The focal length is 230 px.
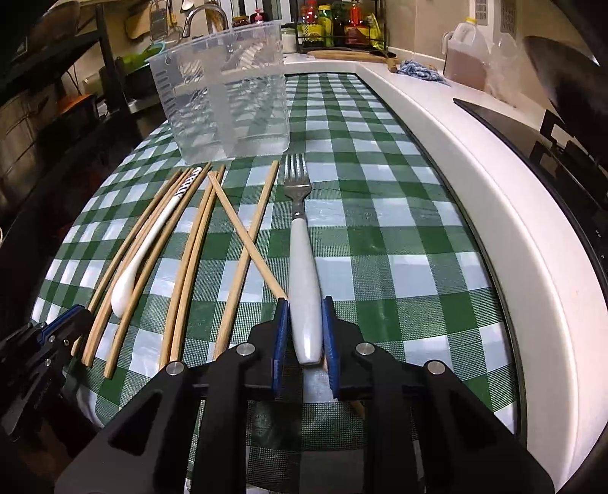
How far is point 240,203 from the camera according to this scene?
0.659 feet

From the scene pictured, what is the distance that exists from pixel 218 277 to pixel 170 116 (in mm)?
213

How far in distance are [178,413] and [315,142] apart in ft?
0.93

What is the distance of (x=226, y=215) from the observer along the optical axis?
193 mm

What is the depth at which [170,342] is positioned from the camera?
123mm

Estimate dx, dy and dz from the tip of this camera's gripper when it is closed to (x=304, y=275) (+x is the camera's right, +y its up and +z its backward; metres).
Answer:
(-0.001, 0.021, -0.008)

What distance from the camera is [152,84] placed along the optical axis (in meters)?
0.49

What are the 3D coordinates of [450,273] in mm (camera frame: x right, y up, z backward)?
(105, -18, -143)

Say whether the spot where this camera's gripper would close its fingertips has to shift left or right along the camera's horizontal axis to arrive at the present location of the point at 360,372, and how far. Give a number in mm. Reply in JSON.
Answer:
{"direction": "right", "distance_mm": 18}

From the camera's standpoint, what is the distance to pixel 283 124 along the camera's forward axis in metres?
0.23

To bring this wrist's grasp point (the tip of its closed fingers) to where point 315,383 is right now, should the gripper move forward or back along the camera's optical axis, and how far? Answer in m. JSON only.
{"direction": "back", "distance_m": 0.020}

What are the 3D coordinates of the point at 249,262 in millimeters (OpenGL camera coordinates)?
(-38, -10, -161)

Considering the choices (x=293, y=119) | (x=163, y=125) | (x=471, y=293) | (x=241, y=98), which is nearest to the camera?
(x=471, y=293)

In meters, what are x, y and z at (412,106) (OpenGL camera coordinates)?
(0.136, 0.179, -0.231)

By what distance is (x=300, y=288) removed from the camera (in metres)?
0.13

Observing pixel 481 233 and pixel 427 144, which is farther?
pixel 427 144

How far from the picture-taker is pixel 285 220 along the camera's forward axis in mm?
183

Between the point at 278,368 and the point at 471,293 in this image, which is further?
the point at 471,293

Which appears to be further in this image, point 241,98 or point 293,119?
point 293,119

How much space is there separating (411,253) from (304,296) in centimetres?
8.5

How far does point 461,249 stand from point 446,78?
2.261ft

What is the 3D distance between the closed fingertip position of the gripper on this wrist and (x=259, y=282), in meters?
0.04

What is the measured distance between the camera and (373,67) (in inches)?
17.75

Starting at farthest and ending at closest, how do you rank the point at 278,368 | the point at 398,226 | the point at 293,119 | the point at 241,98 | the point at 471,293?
the point at 293,119
the point at 241,98
the point at 398,226
the point at 471,293
the point at 278,368

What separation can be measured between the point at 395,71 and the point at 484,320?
543 millimetres

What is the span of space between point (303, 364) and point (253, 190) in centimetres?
15.9

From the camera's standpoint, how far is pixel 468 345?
0.359 feet
